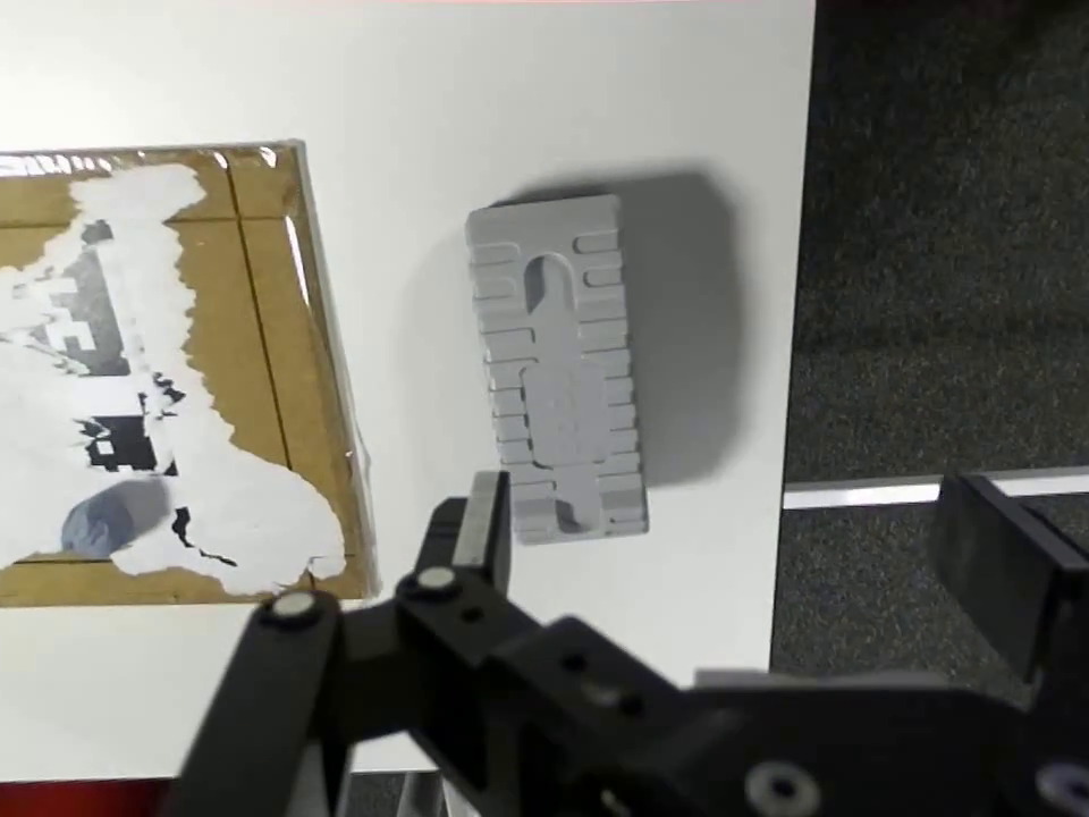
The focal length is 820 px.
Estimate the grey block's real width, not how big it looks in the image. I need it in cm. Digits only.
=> 4.9
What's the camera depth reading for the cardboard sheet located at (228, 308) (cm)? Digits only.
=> 32.7
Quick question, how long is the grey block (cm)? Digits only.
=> 12.3
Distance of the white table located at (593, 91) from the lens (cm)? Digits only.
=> 29.4
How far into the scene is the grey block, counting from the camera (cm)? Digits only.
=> 27.9
